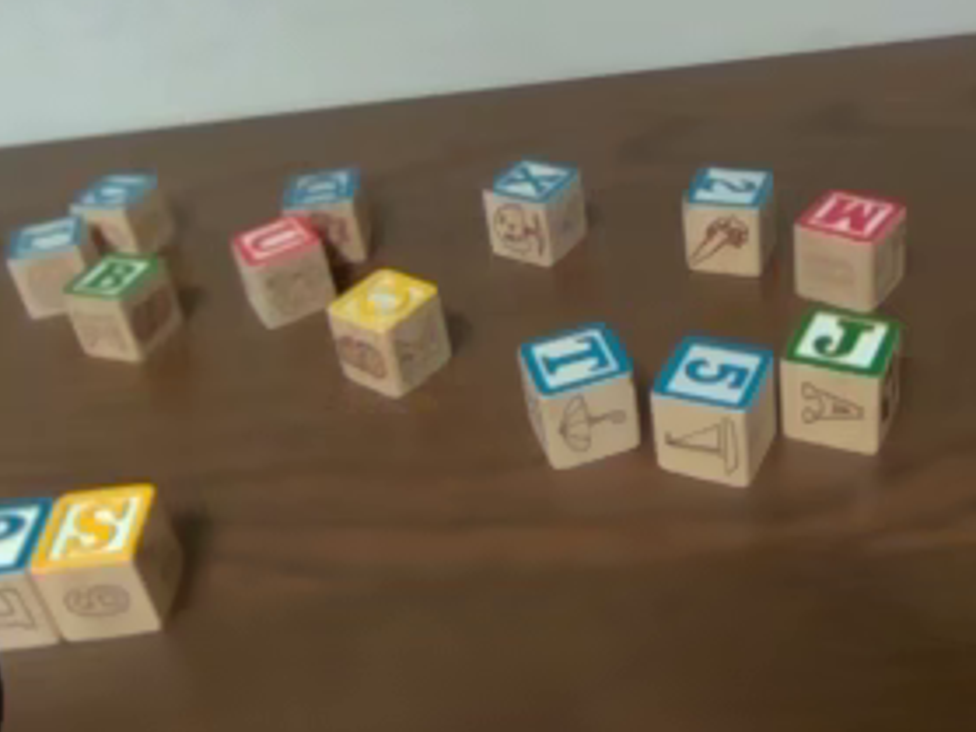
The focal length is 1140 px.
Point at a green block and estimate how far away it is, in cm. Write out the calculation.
Location: (841, 341)
Edge pixels: (794, 334), (894, 350)
Size in pixels = sqrt((894 - 794)**2 + (350 - 334)**2) = 101 px
Actual size ~ 3.0 cm
Distance from the camera = focal length * actual size / size in pixels = 1140 * 3.0 / 101 = 33.9 cm
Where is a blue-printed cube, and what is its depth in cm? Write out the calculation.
Location: (715, 380)
Edge pixels: (713, 341), (713, 481)
Size in pixels = 481 - 341 = 140 px
Actual size ~ 4.2 cm
Distance from the camera = focal length * actual size / size in pixels = 1140 * 4.2 / 140 = 34.2 cm
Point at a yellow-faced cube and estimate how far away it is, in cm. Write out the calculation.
Location: (390, 327)
Edge pixels: (371, 274), (409, 390)
Size in pixels = sqrt((409 - 371)**2 + (390 - 274)**2) = 122 px
Actual size ~ 4.3 cm
Distance from the camera = focal length * actual size / size in pixels = 1140 * 4.3 / 122 = 40.2 cm
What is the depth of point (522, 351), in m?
0.360
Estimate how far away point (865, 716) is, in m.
0.268
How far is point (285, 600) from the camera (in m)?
0.326
